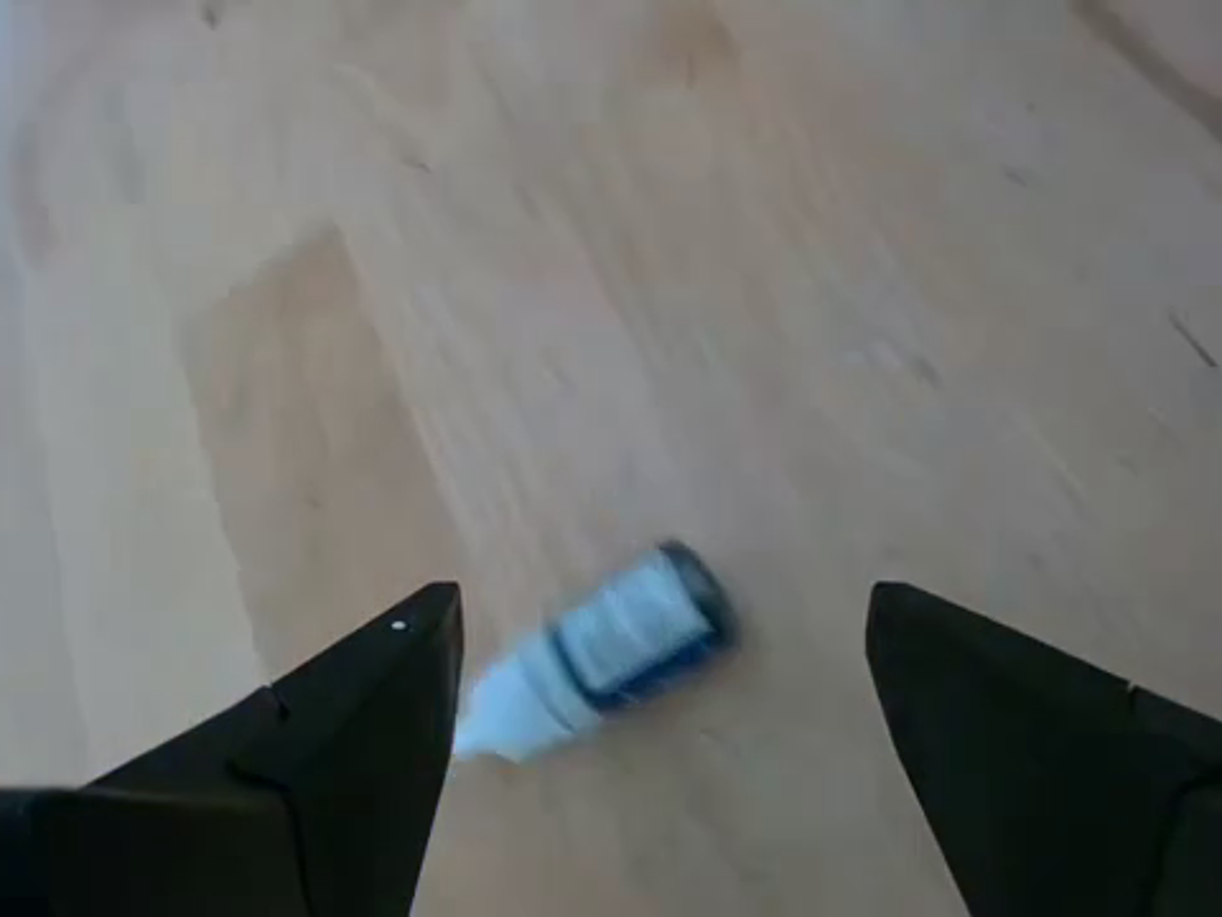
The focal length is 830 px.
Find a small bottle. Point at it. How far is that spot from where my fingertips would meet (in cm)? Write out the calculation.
Where the fingertips would meet: at (661, 611), depth ~ 11.0 cm
Small bottle: at (637, 638), depth ~ 12.0 cm
Ahead = object depth - fingertip depth = 12.0 - 11.0 = 1.0 cm
Right of the fingertips ~ -0.2 cm
Down from the fingertips ~ 0.6 cm
Straight-line distance = sqrt(ahead**2 + right**2 + down**2) = sqrt(1.0**2 + (-0.2)**2 + 0.6**2) = 1.2 cm
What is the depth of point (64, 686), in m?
0.179
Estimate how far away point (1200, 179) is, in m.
0.125
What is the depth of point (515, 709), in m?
0.127
